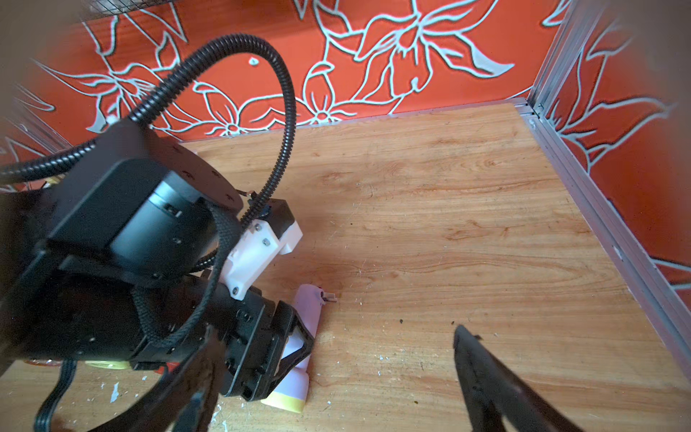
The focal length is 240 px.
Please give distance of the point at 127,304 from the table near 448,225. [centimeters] approx 36.7 centimetres
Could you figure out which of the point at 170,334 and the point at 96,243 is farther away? The point at 170,334.
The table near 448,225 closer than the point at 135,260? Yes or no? no
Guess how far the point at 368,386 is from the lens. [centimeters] About 26.9 centimetres.
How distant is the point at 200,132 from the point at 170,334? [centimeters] Roughly 61.8 centimetres in a straight line.
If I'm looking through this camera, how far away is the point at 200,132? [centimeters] Roughly 64.1 centimetres.
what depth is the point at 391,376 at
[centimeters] That's 27.0 centimetres.
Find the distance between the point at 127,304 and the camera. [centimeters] About 13.8 centimetres.
